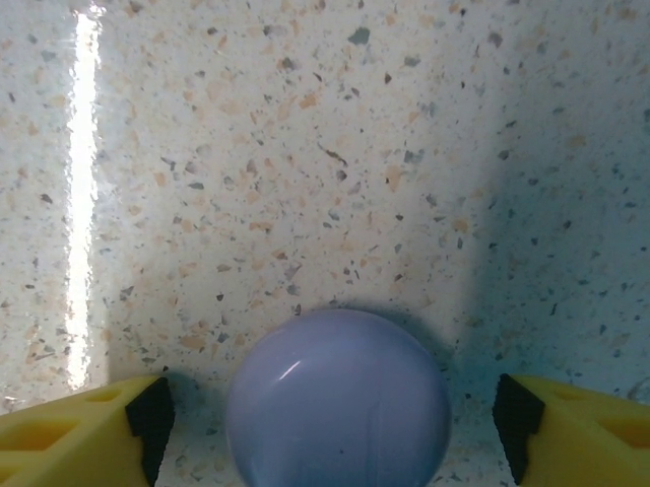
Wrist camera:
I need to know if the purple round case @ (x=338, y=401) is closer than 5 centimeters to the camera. no
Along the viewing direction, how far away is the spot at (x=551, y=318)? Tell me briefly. 9.8 centimeters from the camera.
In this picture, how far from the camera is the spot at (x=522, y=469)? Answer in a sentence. The camera is 8.1 centimeters from the spot at (x=522, y=469).
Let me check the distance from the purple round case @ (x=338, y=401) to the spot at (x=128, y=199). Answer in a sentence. The distance is about 6.1 centimeters.
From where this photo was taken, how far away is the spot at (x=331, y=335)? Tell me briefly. 8.0 centimeters from the camera.
